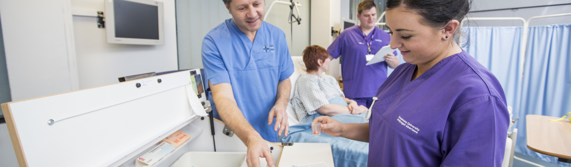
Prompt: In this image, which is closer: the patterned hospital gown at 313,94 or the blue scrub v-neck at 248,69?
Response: the blue scrub v-neck

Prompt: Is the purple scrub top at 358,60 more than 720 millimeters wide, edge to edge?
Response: no

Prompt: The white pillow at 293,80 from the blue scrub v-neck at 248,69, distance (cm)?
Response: 96 centimeters

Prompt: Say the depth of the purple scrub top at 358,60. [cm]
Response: 254 centimeters

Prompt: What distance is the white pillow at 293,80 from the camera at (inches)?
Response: 96 inches

